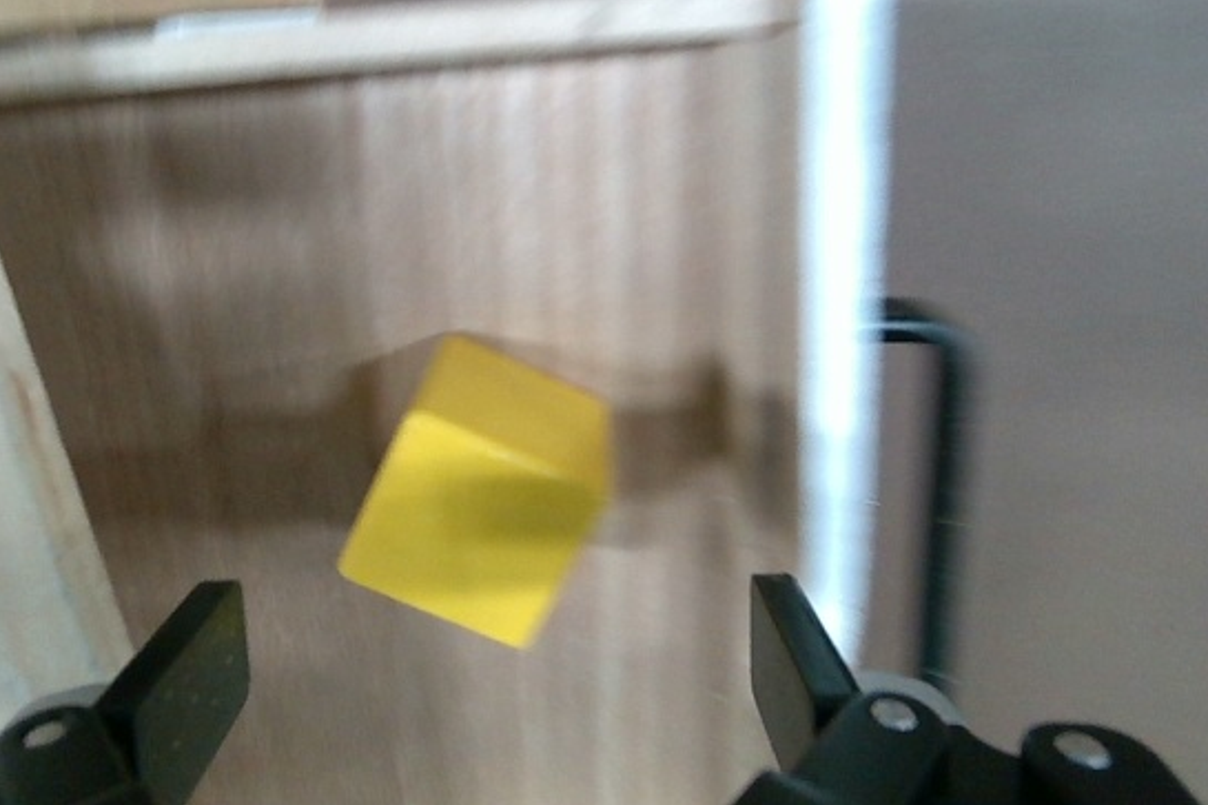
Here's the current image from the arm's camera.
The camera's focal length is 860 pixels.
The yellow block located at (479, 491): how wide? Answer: 1.9 inches
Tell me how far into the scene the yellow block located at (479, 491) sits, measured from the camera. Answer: 7.3 inches
